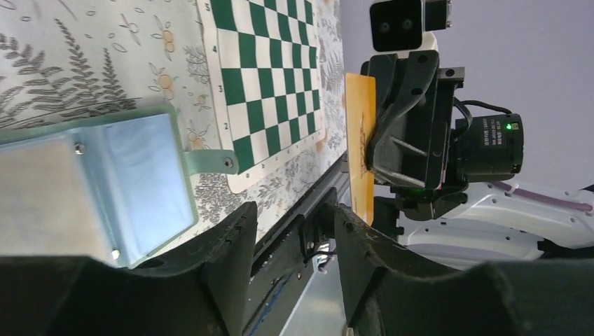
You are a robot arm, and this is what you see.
The tan credit card is positioned to the gripper's right.
Depth-wise, along the approach, the soft teal-edged bi-fold card holder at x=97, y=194 lies in front of the fingers by 2.4cm.
The arm's lateral step to align the jaws with the soft teal-edged bi-fold card holder is 11.9cm to the left.
The tan credit card has a depth from the camera of 14.0cm.
